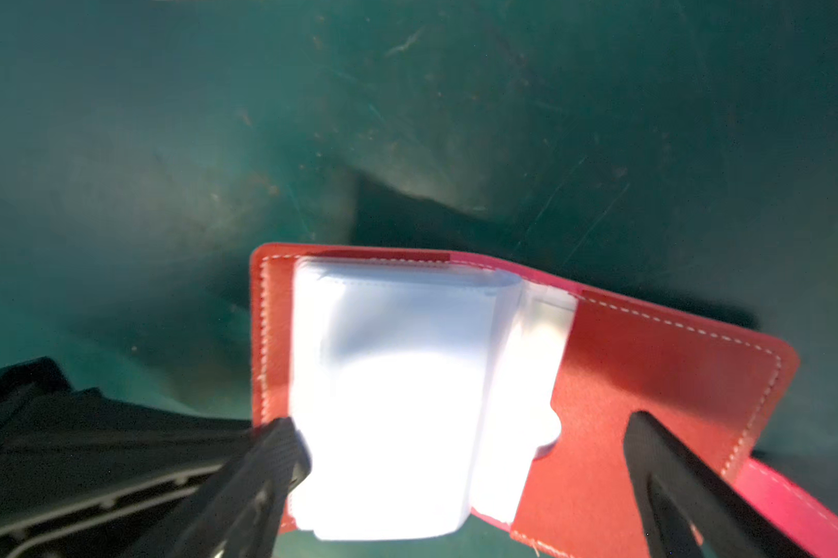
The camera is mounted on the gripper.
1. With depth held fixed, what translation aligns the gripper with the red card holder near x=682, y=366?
7.1 cm to the right and 1.0 cm up.
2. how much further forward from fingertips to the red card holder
1.7 cm.
